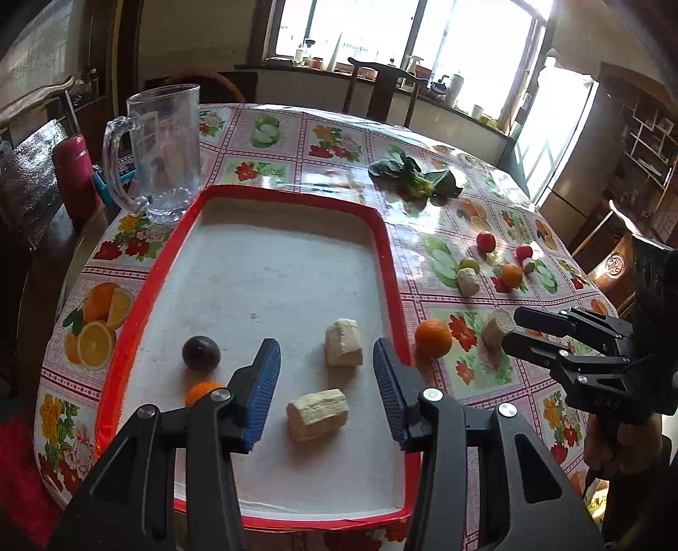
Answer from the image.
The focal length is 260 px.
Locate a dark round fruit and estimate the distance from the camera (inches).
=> x=201, y=353, 6.1 inches
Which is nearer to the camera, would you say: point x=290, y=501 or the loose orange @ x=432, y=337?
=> point x=290, y=501
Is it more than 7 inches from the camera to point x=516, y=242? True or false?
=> true
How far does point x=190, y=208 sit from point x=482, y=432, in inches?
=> 11.2
